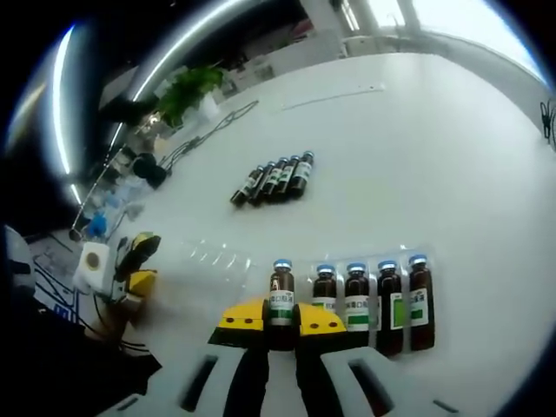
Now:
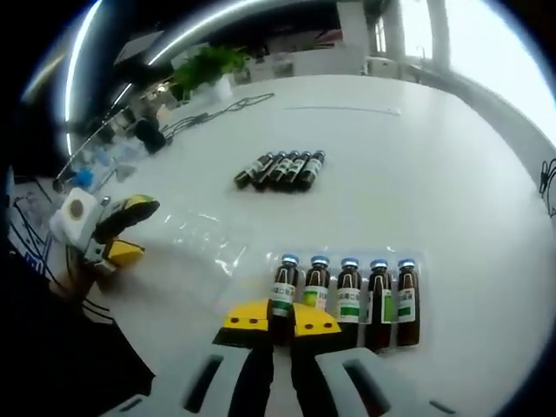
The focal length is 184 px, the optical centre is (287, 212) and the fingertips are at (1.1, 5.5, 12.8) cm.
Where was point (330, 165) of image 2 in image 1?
[321, 164]
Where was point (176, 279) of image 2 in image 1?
[196, 303]
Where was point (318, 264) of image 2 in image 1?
[324, 274]
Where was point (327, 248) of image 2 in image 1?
[328, 255]
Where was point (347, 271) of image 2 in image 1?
[353, 277]
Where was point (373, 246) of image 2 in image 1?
[379, 247]
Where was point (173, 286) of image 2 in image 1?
[194, 310]
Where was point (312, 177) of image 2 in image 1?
[303, 183]
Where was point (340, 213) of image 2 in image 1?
[337, 215]
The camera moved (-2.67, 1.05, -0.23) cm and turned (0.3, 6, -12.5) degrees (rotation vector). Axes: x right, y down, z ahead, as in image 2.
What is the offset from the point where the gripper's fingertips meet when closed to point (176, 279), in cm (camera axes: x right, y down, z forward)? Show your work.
In image 1: (196, 303)
Lens distortion: too large to triangulate
Depth ≈ 16.9 cm
Right of the camera ≈ -12.4 cm
Down from the camera ≈ 7.4 cm
From the fingertips = (right, down, depth) − fingertips = (-12.4, 7.4, 16.9) − (1.1, 5.5, 12.8) = (-13.5, 1.9, 4.1) cm
Between the fingers? no
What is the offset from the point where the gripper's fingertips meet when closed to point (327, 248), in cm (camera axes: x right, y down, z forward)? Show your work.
In image 1: (328, 255)
Lens distortion: small
With the camera's turn undone = (328, 255) rotated by (-0.3, -6, 12.5) degrees = (298, 261)
Disparity in x = 298 − 327 = -29 px
Pixels from centre = 298 − 287 = 11 px
Depth = (focal length × move right − pixels from centre × move ahead) ÷ disparity = (184 × (-2.67) − 11 × (-0.23)) ÷ (-29) = (-491.28 − (-2.53)) ÷ (-29) = -488.75 ÷ (-29) = 16.9 cm
Right of the camera = (x − centre x) × depth ÷ focal length = (327 − 287) × 16.9 ÷ 184 = 3.7 cm
Down from the camera = (y − centre y) × depth ÷ focal length = (248 − 212) × 16.9 ÷ 184 = 3.3 cm
From the fingertips = (right, down, depth) − fingertips = (3.7, 3.3, 16.9) − (1.1, 5.5, 12.8) = (2.6, -2.2, 4.1) cm
Between the fingers? no
